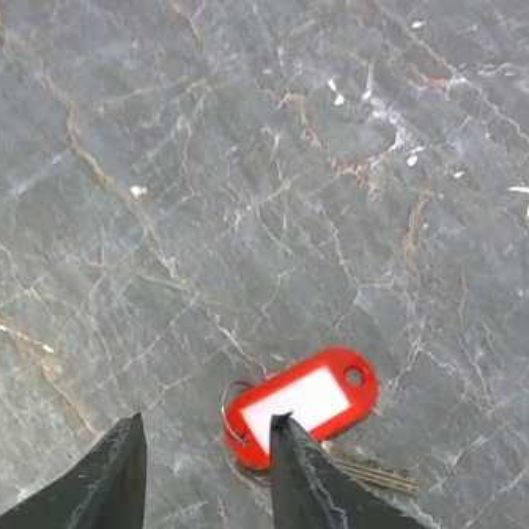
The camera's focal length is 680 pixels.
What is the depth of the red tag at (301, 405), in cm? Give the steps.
Physical size ≈ 4.8 cm
Opposite edges: (228, 444), (371, 369)
Size in the image = √((371 - 228)² + (444 - 369)²) = 161 px
Depth = focal length · physical size / size in the image = 680 · 4.8 / 161 = 20.3 cm
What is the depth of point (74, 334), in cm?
19.7
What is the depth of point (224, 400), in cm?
19.5
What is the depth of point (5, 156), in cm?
20.9
